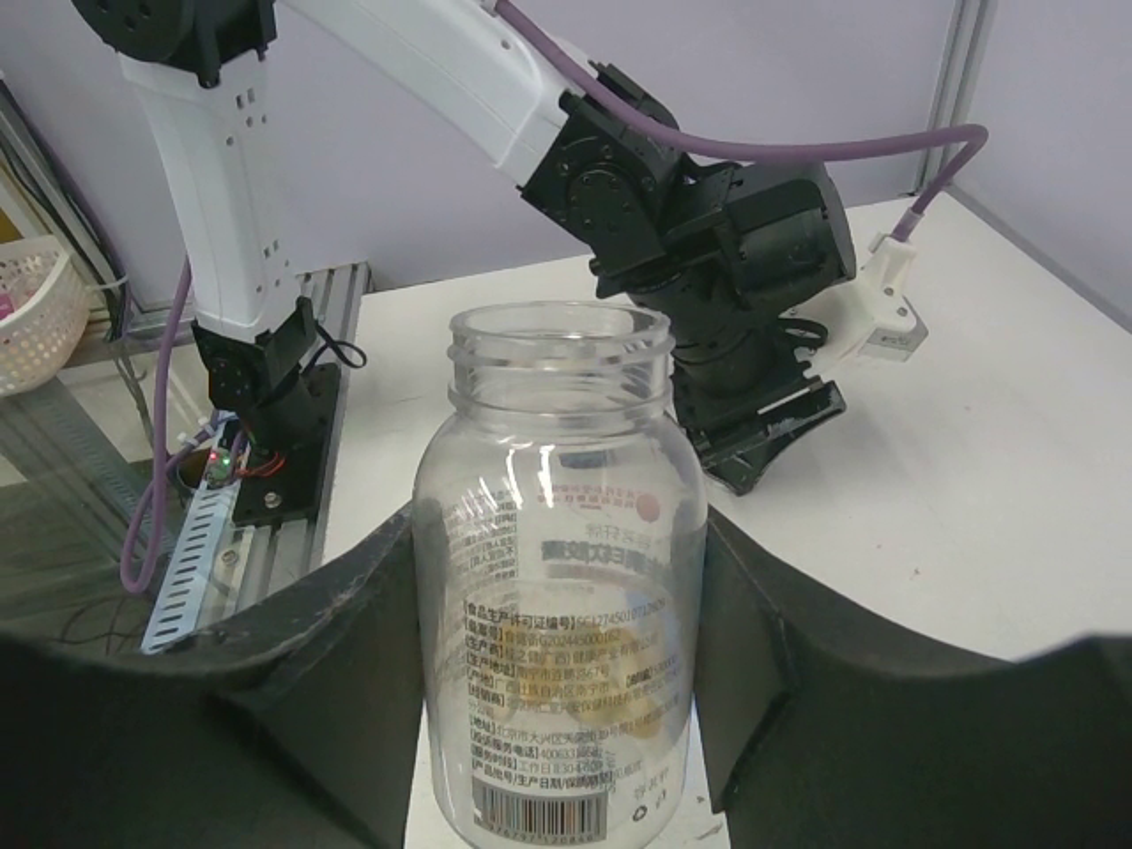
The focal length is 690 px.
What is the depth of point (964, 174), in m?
0.834
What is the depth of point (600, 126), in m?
0.323
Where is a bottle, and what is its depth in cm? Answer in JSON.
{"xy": [559, 503], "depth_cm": 10.4}
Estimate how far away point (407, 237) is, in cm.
84.9
